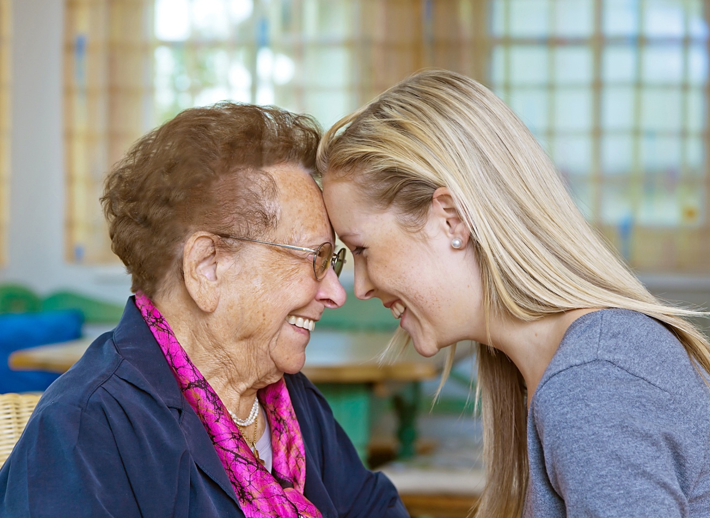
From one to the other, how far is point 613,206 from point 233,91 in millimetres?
2750

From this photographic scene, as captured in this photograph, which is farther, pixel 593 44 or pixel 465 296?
pixel 593 44

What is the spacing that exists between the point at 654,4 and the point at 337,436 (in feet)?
14.3

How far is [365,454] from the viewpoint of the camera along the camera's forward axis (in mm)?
3172

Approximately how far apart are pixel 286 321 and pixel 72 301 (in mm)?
4269

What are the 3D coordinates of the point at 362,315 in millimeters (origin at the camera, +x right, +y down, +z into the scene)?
(48, 379, 4820)

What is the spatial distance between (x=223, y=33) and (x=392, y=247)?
4294 mm

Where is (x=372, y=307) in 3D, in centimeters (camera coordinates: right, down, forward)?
(12, 32, 483)

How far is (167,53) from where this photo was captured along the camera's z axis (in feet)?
16.9

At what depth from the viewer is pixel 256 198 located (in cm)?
125

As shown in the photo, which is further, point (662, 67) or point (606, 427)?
point (662, 67)

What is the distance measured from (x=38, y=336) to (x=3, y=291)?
0.69 meters

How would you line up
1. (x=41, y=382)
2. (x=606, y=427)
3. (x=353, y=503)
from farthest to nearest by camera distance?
1. (x=41, y=382)
2. (x=353, y=503)
3. (x=606, y=427)

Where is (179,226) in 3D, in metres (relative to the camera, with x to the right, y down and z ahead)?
(-0.30, -0.06, 1.22)

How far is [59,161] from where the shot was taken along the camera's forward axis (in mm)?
5178

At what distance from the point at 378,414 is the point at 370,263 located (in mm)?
3747

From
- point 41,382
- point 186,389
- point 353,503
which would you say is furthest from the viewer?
point 41,382

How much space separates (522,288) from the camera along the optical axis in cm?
114

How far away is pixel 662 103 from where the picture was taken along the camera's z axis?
4858mm

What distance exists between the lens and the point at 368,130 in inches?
49.5

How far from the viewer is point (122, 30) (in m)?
5.12

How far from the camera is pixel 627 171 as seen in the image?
193 inches

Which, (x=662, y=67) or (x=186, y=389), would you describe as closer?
(x=186, y=389)
